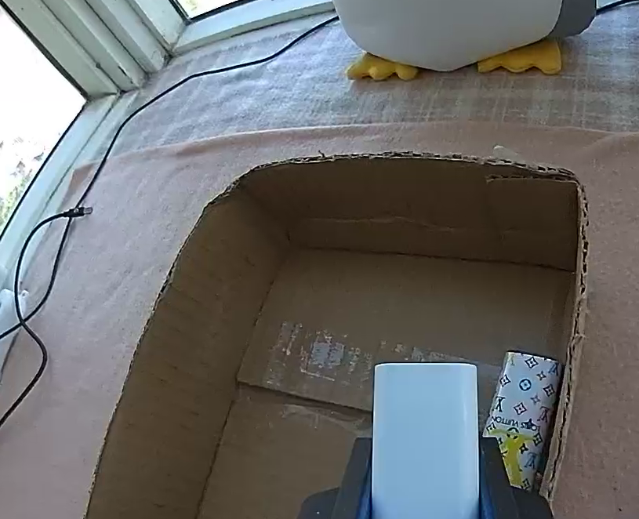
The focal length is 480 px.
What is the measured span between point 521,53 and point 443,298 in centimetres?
18.3

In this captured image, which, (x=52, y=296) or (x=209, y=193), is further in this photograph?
(x=52, y=296)

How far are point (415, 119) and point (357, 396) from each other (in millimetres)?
178

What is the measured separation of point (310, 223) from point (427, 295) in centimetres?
7.3

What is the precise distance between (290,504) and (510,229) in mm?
151

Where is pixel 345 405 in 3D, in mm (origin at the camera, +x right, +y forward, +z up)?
(10, 203, -63)

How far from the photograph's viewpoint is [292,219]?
250 millimetres

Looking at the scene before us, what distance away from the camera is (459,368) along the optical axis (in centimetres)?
9.6

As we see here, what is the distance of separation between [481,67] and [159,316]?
245mm

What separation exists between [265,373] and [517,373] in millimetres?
122

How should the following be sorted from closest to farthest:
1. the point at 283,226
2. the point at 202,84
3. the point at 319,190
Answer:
1. the point at 319,190
2. the point at 283,226
3. the point at 202,84

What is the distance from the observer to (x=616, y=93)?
9.26 inches

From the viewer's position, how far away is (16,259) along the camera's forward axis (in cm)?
46.4

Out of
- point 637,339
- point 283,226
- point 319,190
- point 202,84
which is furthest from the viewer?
point 202,84

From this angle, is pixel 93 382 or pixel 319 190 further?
pixel 93 382

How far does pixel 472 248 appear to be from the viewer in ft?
0.67

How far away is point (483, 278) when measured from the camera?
204 mm

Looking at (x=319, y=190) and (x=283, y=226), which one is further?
(x=283, y=226)

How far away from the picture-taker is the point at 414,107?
29.9 cm

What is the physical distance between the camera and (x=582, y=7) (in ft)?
0.80

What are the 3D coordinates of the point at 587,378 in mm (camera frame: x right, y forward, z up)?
(105, 165, -46)

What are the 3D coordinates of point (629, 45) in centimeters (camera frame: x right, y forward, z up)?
(19.6, 25.4, 15.5)

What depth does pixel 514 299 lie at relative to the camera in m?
0.19
